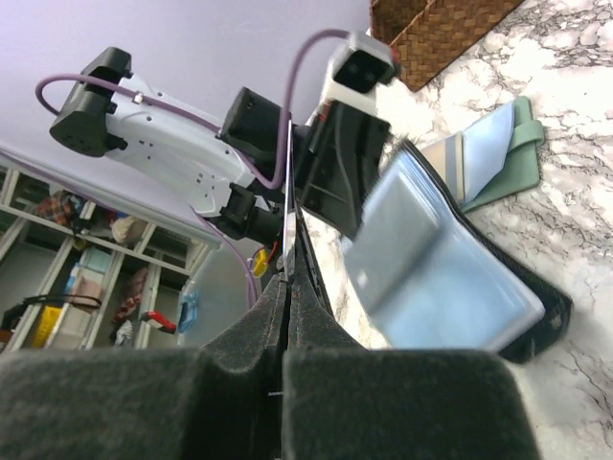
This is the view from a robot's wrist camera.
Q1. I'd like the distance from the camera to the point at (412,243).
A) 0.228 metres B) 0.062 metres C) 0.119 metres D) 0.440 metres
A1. A

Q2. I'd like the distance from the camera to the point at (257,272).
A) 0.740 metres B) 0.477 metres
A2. A

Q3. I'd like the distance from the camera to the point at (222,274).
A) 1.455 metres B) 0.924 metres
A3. B

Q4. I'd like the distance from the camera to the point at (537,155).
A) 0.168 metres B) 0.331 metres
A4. B

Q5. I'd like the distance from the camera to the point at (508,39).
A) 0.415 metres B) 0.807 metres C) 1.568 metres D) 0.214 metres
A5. A

